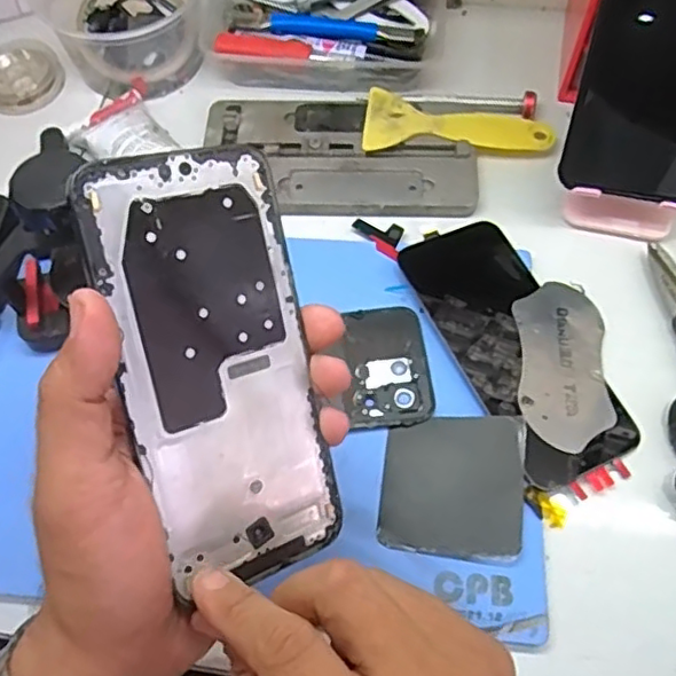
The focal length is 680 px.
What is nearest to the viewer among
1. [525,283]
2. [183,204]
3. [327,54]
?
[183,204]

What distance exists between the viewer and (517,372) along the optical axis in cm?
37.4

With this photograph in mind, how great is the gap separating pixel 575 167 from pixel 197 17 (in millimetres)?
289

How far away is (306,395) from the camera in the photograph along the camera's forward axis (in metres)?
0.27

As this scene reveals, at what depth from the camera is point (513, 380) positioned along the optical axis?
1.220 feet

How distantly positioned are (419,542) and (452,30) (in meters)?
0.37

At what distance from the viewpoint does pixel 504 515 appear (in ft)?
1.12

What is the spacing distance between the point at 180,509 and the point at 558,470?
204mm

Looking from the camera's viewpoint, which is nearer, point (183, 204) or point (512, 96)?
point (183, 204)

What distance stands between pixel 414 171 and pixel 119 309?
0.27 metres

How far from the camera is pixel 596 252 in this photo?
41.5 centimetres

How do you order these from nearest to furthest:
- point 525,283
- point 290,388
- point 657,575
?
point 290,388, point 657,575, point 525,283

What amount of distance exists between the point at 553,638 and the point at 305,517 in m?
0.15

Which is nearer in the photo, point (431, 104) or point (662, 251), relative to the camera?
point (662, 251)

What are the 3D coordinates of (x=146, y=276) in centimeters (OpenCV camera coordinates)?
(-6.5, -2.1, 23.3)

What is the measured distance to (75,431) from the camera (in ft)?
0.69

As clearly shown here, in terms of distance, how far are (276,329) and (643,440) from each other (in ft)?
0.73

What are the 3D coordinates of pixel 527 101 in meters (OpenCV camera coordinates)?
(0.129, -0.161, 0.465)

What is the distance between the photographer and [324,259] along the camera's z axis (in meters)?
0.41

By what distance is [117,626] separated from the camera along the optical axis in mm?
219

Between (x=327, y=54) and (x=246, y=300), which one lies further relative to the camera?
(x=327, y=54)

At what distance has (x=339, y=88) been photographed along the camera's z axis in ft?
1.61

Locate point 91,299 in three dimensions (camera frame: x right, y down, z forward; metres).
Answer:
(-0.077, -0.012, 0.212)
